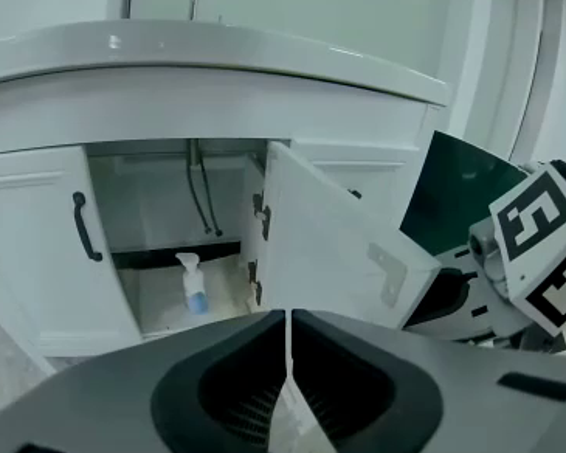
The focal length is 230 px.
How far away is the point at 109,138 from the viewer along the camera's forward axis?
25.2cm

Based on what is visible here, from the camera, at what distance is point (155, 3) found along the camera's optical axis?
0.538 metres

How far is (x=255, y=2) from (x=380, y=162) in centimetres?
79.0

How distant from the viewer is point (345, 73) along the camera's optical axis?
29.4 centimetres

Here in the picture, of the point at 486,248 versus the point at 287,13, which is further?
the point at 287,13

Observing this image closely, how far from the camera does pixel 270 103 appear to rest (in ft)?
0.985

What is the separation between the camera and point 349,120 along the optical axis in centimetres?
35.7

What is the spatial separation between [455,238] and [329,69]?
57.6 cm

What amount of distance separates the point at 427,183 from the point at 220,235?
76.2 cm

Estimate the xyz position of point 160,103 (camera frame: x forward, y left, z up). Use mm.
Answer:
(252, 156, 153)

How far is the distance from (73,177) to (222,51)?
26.4 cm

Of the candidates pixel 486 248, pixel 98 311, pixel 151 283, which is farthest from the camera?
pixel 151 283

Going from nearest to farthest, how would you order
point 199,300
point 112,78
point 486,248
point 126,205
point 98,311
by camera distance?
point 486,248 → point 112,78 → point 98,311 → point 199,300 → point 126,205

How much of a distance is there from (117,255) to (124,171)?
14.67 inches

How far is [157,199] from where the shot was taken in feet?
2.581

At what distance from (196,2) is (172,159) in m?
0.483

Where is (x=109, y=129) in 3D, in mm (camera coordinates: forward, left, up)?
(246, 225, 119)

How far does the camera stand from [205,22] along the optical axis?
0.649ft

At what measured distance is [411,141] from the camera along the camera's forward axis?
0.434 metres

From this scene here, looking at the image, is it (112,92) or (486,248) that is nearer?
(486,248)

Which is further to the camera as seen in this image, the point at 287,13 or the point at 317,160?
the point at 287,13

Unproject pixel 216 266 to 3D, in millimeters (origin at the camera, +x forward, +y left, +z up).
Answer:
(730, 210, -127)

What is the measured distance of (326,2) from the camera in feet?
2.292
